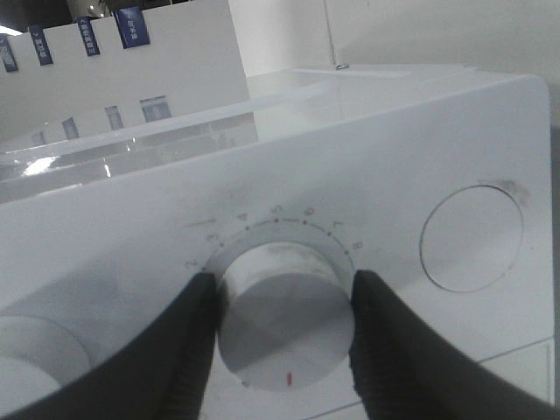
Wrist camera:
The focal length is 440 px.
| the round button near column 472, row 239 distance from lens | 13.8 cm |
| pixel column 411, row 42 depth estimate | 23.6 cm |
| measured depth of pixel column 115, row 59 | 155.3 cm |
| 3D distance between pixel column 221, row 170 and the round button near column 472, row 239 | 8.1 cm |
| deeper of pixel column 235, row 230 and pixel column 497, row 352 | Pixel column 497, row 352 |
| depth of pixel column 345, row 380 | 14.3 cm |
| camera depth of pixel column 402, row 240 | 13.3 cm |
